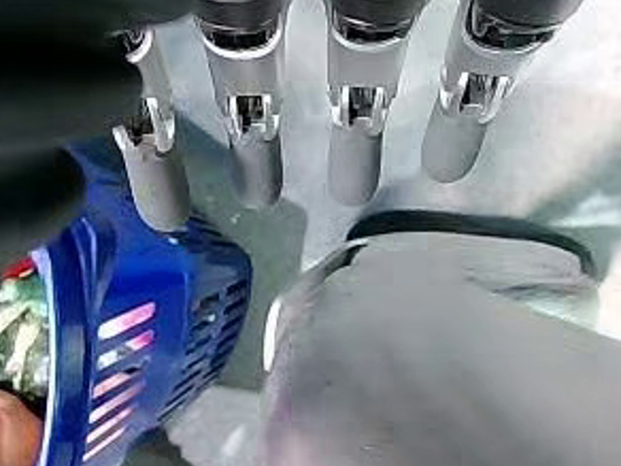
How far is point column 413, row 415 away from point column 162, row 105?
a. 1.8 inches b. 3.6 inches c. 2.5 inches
b
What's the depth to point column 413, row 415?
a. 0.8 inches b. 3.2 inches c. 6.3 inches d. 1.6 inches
b
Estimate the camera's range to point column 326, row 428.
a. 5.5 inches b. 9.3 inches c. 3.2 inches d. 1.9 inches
c
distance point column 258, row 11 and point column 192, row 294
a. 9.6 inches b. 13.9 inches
b
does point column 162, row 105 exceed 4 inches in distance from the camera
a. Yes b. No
a
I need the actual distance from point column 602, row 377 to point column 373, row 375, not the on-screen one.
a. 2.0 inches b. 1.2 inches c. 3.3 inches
b
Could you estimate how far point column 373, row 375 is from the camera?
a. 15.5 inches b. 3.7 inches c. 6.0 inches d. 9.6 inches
b
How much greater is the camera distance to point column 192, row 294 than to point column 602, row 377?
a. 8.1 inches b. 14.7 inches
b
